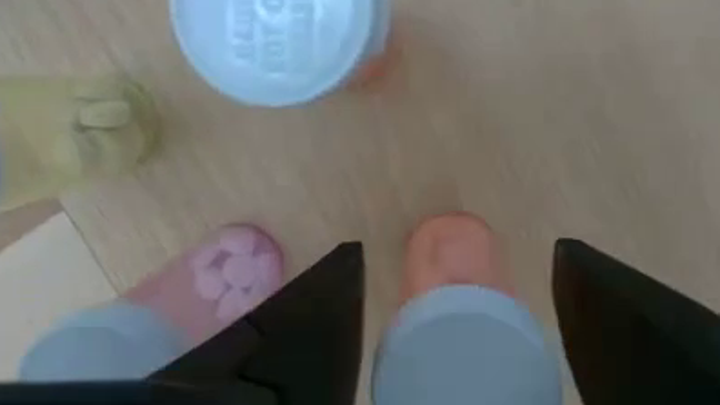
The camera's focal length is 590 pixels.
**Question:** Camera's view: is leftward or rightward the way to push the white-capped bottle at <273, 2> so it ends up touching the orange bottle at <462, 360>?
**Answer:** Rightward

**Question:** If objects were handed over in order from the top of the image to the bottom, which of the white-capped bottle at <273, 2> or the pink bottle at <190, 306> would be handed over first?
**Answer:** The white-capped bottle

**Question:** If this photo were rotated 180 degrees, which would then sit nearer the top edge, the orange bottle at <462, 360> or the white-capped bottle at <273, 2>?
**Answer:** The orange bottle

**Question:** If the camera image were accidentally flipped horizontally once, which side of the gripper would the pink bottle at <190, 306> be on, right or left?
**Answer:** Right

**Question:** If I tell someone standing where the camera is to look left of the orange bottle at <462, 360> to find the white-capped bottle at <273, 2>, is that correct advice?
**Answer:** Yes

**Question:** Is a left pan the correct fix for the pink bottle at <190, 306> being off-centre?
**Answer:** Yes

